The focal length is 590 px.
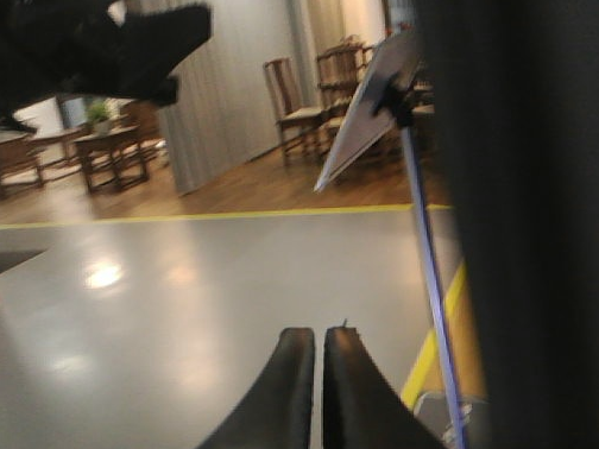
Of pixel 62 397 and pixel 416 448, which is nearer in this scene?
pixel 416 448

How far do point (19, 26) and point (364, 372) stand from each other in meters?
0.303

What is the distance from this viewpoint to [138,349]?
7.811 ft

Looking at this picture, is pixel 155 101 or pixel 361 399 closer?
pixel 361 399

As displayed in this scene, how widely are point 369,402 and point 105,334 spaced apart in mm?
2607

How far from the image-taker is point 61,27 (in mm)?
339

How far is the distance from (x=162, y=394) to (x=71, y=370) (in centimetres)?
45.9

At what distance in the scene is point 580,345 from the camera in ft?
0.679

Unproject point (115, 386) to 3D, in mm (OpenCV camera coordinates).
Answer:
(-638, 568, 2099)

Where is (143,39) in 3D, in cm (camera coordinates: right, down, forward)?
(-9.5, -11.3, 36.6)

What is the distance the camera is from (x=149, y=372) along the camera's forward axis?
216.7 centimetres

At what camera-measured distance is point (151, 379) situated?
2.124 metres

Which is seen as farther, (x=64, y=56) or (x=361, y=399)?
(x=64, y=56)

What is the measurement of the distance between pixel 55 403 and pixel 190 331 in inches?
21.89

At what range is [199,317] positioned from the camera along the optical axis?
2519 millimetres

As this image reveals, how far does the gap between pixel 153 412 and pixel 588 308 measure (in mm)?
1913

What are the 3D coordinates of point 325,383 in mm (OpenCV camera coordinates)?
(4, 27, 99)

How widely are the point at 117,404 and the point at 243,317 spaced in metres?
0.623

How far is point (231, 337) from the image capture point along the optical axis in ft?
7.554

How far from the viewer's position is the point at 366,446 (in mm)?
75

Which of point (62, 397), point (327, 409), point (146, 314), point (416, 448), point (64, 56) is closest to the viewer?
point (416, 448)

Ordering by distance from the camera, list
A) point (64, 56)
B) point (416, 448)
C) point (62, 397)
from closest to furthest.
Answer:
point (416, 448) → point (64, 56) → point (62, 397)

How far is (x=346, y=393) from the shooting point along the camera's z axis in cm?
8.9
